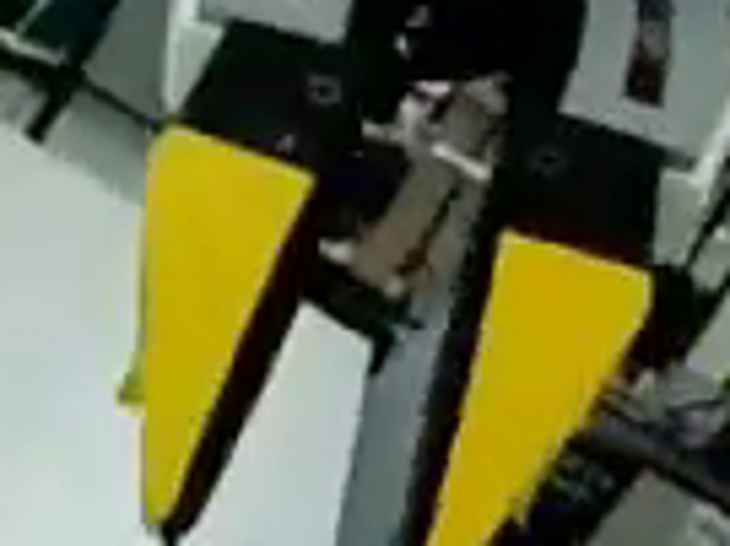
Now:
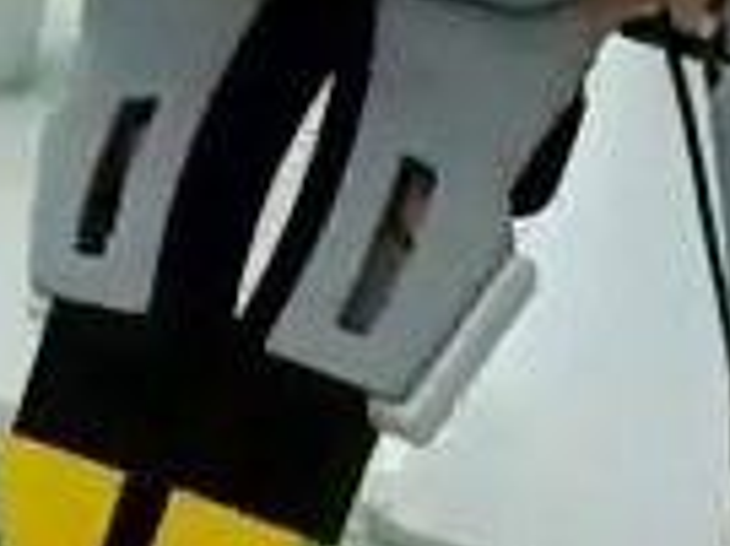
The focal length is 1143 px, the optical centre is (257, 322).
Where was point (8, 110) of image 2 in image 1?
out of view
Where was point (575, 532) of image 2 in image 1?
out of view
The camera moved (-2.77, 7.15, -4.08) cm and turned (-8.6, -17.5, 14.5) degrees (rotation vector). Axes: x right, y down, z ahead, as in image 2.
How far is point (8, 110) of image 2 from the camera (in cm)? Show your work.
Match in image 1: out of view, so can't triangulate
Estimated depth ≈ 70.3 cm
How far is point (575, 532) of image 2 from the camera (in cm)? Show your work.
Match in image 1: out of view, so can't triangulate
Estimated depth ≈ 38.4 cm
